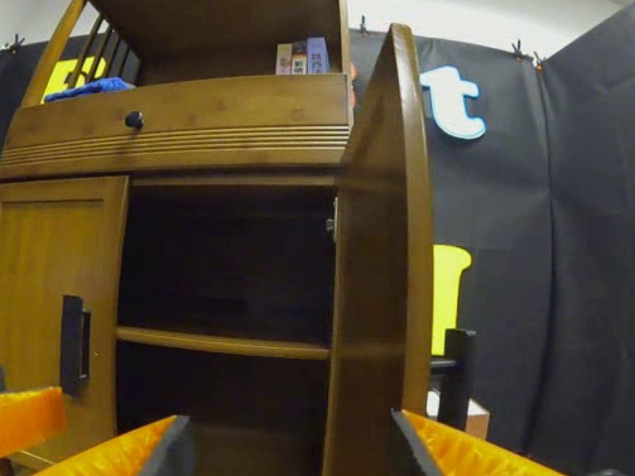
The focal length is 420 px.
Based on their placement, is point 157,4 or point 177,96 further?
point 157,4

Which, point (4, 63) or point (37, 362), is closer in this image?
point (37, 362)

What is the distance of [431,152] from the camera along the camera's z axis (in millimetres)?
1033

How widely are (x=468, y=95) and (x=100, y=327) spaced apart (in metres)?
1.124

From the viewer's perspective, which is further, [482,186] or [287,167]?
[482,186]

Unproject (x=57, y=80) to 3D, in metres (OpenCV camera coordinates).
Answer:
(-0.783, -0.551, 0.953)

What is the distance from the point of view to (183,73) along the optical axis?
930 mm

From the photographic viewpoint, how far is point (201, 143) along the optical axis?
0.483 meters

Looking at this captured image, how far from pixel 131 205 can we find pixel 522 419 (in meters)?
1.104

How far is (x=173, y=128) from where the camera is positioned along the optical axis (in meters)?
0.492

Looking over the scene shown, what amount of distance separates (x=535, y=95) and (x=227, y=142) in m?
1.067

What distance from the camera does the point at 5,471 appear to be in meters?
0.443

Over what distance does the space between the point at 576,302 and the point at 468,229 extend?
1.195 ft

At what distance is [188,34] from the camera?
0.860m

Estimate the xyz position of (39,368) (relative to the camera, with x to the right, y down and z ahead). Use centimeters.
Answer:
(-38.5, 21.1, 44.0)

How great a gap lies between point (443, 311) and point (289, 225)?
1.537 ft

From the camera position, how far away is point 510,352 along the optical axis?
937 mm

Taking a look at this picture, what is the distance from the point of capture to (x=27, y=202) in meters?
0.485

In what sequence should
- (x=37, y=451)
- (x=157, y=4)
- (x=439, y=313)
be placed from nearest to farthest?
(x=37, y=451) → (x=157, y=4) → (x=439, y=313)

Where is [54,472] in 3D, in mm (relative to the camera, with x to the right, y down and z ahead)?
(-74, 78, 79)

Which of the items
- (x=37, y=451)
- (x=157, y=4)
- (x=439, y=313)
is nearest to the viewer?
(x=37, y=451)

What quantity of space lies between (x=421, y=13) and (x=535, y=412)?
5.349ft

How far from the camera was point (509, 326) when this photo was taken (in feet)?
3.116
